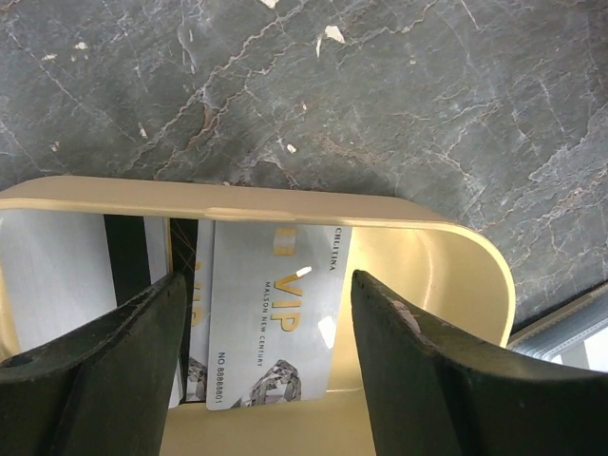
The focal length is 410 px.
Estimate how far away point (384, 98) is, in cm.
15.3
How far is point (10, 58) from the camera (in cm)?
13.0
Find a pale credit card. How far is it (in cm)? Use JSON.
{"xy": [280, 261], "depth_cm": 15.3}
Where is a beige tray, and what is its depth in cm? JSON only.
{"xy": [434, 260], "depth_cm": 17.2}
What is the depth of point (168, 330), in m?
0.124
